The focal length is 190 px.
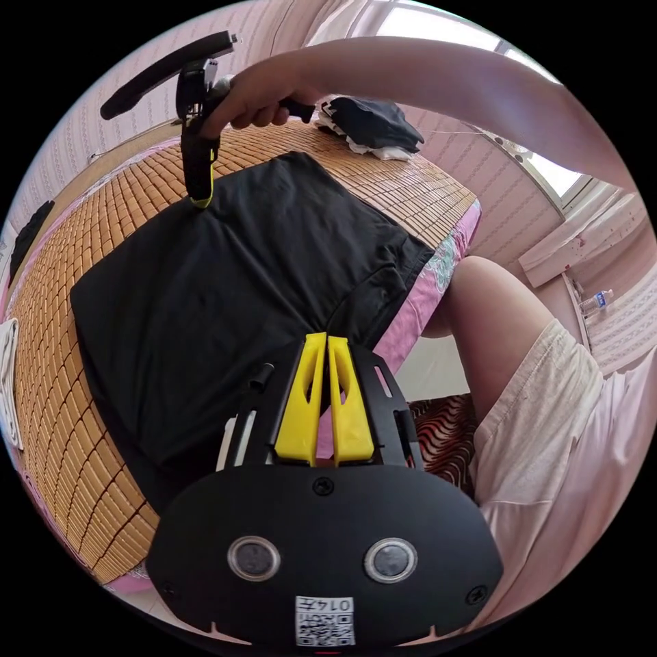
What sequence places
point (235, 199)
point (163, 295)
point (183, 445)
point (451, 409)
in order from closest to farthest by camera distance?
point (183, 445)
point (163, 295)
point (235, 199)
point (451, 409)

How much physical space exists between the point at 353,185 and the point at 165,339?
432mm

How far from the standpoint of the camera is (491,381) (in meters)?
0.23

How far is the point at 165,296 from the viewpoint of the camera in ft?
0.53

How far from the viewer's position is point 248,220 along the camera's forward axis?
0.735ft

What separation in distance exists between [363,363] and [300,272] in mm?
153

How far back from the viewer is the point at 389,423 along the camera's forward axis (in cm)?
6.9

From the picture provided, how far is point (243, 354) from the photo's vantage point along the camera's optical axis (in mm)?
167

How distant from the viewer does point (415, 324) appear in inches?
10.40

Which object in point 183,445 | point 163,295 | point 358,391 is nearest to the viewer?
point 358,391

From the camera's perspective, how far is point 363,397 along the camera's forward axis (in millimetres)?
81

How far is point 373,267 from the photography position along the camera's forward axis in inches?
9.52

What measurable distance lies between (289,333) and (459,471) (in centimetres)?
30.1

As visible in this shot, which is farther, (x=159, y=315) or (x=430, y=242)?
(x=430, y=242)

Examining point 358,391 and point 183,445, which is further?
point 183,445

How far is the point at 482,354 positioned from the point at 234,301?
361 mm

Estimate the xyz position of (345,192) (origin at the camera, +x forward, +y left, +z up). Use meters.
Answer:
(0.286, -0.023, 0.250)

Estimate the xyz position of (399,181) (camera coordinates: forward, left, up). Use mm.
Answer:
(427, -190, 437)

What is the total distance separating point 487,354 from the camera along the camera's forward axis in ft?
0.82

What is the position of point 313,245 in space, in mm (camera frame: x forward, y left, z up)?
(231, 24, 114)

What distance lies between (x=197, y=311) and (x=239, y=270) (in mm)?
64

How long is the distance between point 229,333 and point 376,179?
1.606ft

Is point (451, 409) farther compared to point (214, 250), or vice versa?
point (451, 409)
